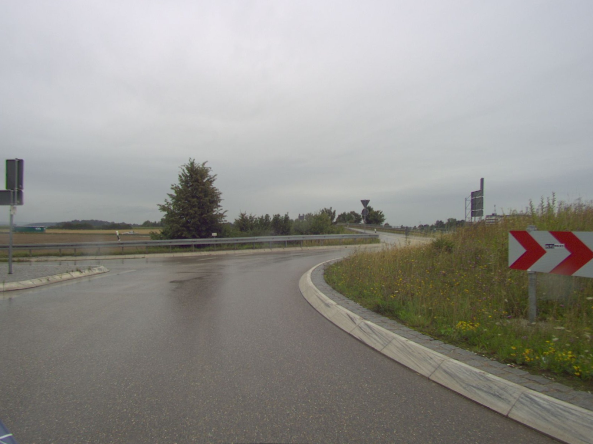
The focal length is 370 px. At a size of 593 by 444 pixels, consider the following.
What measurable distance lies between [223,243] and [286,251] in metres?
4.29

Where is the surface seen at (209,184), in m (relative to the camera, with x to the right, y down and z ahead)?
(-6.00, -2.50, 25.24)

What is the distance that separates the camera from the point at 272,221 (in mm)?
29813

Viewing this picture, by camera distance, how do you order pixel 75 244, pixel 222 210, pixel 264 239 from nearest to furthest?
1. pixel 75 244
2. pixel 264 239
3. pixel 222 210

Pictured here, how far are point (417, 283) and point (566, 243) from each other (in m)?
2.59

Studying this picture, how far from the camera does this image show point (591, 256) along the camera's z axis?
4.38 m

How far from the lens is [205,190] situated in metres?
25.5

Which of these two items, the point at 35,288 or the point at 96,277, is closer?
the point at 35,288

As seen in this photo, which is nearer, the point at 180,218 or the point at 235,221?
the point at 180,218

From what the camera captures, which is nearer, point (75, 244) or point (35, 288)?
point (35, 288)

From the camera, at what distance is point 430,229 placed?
243 ft

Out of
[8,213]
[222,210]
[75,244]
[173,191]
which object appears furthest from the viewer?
[222,210]

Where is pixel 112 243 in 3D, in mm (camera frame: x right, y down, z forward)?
(-10150, 1153, 19701)

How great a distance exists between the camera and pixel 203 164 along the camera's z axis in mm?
26454

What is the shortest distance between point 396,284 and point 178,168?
21.2m

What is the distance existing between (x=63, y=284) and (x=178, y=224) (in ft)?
48.0

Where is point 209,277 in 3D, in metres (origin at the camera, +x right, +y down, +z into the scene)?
(-2.68, 1.67, 11.25)

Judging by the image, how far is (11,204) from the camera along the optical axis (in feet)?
34.6

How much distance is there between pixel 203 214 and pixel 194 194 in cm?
166

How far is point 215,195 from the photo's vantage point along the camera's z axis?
2617cm

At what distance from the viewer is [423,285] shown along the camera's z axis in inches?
280

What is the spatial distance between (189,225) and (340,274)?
16.9 metres

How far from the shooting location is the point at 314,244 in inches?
1138
